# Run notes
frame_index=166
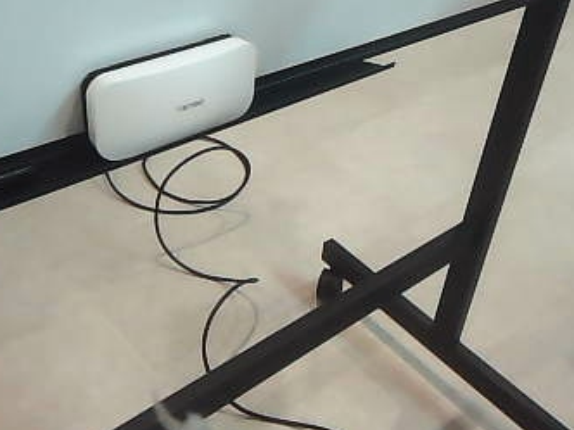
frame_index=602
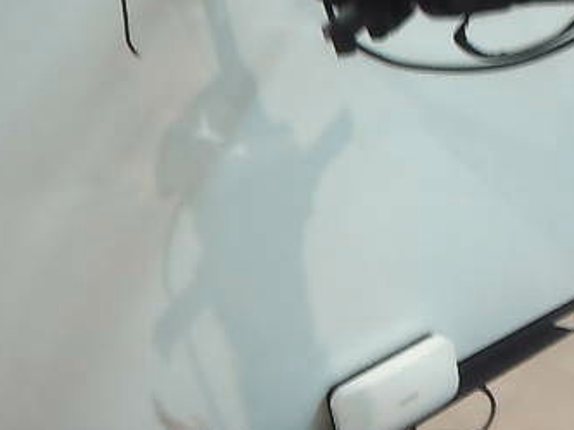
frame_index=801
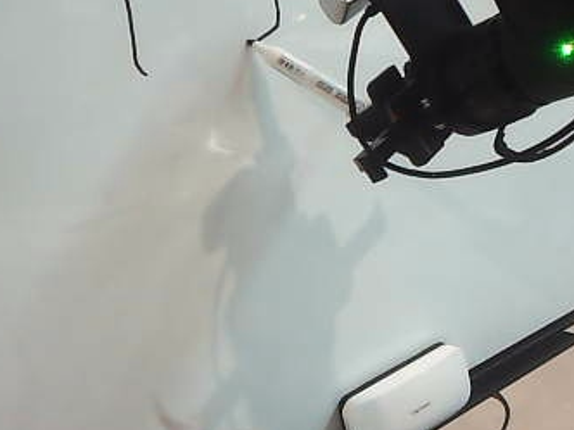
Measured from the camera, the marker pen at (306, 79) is 59.5 centimetres away.
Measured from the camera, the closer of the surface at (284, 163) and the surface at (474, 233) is the surface at (284, 163).
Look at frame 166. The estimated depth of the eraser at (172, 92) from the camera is 51.8 centimetres.
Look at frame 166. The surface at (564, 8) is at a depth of 84.7 centimetres.
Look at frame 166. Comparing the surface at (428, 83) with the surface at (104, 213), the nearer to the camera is the surface at (104, 213).
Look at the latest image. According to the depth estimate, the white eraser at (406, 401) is 70.1 centimetres from the camera.
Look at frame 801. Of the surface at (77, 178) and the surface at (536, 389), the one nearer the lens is the surface at (77, 178).
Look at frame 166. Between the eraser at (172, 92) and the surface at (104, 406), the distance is 76.8 centimetres.
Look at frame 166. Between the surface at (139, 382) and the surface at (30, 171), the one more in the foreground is the surface at (30, 171).
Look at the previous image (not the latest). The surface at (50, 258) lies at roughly 54.6 centimetres from the camera.
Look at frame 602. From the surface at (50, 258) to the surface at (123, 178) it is 7.3 centimetres.
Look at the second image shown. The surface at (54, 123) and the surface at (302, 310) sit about 25.9 centimetres from each other.
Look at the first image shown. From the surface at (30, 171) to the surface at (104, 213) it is 101.4 centimetres.
